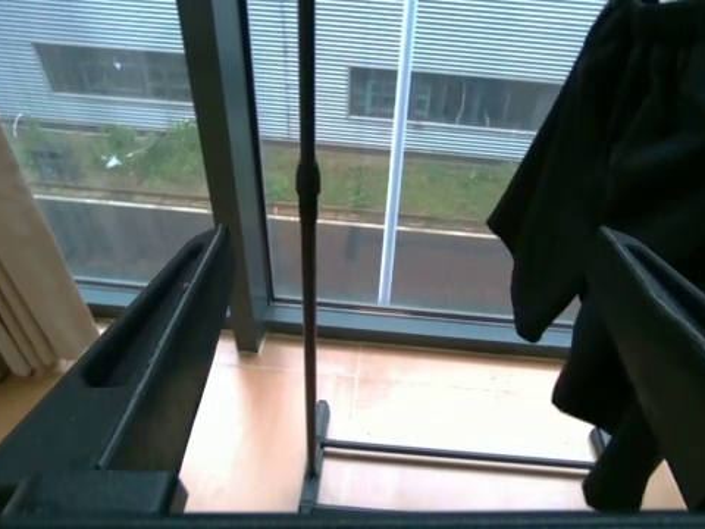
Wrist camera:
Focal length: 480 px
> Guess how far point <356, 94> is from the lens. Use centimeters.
112.0 centimeters
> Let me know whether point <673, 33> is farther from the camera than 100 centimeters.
nope
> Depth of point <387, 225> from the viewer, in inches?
52.9 inches
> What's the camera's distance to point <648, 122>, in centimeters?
48.3 centimeters
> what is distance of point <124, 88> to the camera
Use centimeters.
118.3 centimeters
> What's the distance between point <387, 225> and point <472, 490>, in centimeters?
71.7 centimeters
